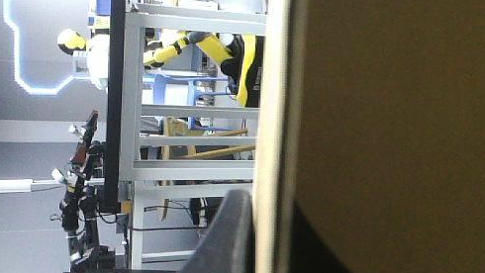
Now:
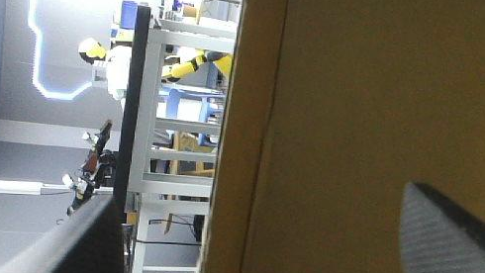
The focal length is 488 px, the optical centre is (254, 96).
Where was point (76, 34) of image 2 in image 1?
[55, 26]
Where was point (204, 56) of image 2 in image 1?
[186, 39]
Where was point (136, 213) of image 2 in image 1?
[130, 201]
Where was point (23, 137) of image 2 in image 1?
[10, 136]
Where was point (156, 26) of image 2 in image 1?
[133, 9]
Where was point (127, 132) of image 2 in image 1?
[113, 121]
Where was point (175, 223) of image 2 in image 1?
[172, 208]
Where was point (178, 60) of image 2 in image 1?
[160, 45]
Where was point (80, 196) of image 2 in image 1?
[72, 189]
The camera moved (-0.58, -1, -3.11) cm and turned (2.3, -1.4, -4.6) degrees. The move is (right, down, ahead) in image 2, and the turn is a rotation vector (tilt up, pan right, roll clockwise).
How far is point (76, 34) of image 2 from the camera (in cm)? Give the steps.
In image 1: (55, 26)
Lens distortion: small
Without the rotation = (55, 26) rotated by (-2.3, 1.4, 4.6) degrees = (75, 31)
Parallax in y = 31 − 34 = -3 px, too small to triangulate
Depth by eye ≈ 522.8 cm
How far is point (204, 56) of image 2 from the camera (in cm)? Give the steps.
In image 1: (186, 39)
Lens distortion: small
Without the rotation = (186, 39) rotated by (-2.3, 1.4, 4.6) degrees = (202, 54)
Parallax in x = 202 − 204 = -2 px, too small to triangulate
Depth by eye ≈ 344.1 cm
